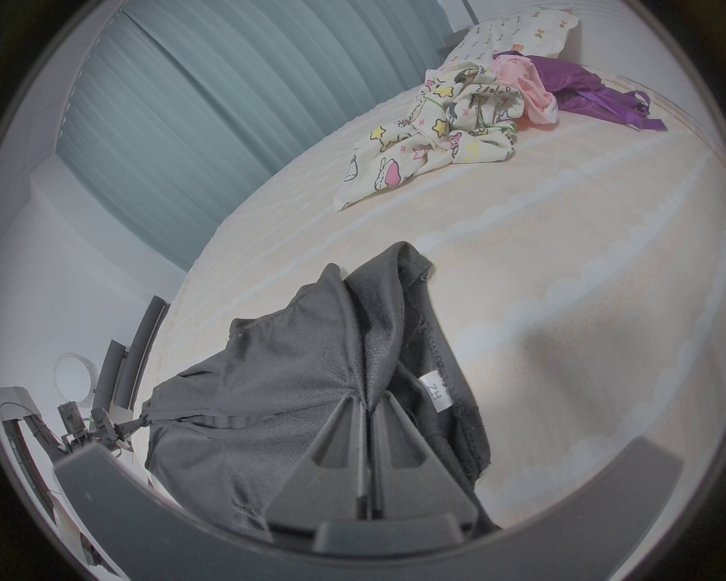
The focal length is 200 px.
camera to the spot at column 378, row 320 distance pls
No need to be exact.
Around 112 mm
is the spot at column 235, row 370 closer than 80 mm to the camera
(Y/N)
N
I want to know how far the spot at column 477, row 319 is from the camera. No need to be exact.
Around 98 mm
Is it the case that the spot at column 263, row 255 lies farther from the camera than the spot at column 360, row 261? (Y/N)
Y
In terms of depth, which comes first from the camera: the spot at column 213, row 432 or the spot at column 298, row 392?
The spot at column 298, row 392
